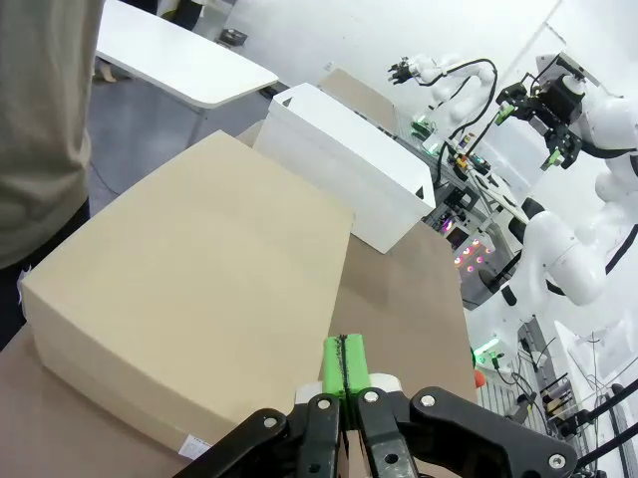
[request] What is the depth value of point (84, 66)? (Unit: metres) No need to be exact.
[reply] 0.32 m
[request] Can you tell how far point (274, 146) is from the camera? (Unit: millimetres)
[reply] 645 mm
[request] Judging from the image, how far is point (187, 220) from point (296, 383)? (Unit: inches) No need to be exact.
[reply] 7 in
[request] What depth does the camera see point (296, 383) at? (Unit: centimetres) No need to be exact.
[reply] 25 cm
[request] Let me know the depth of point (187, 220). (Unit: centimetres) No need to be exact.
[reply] 30 cm
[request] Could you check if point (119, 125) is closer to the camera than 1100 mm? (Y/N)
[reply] N
